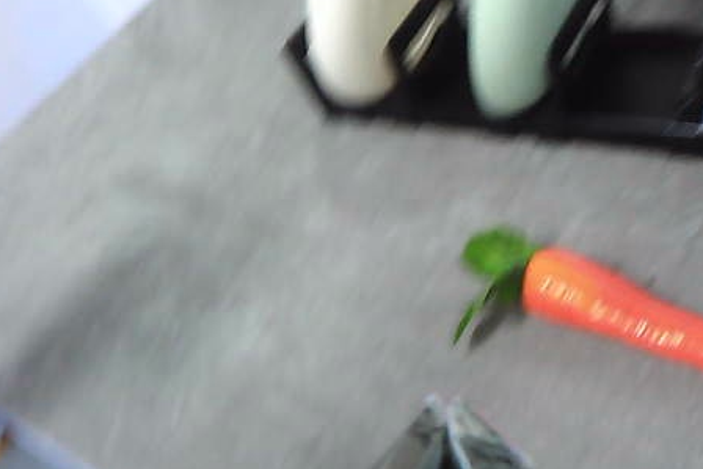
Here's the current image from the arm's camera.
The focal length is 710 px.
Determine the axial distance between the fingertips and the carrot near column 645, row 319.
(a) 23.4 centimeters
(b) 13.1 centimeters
(a) 23.4 centimeters

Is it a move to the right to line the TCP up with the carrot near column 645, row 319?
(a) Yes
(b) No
(a) Yes

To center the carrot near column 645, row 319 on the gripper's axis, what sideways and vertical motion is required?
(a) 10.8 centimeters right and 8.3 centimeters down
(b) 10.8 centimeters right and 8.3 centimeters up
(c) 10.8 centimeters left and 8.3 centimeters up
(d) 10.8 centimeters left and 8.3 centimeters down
(a) 10.8 centimeters right and 8.3 centimeters down

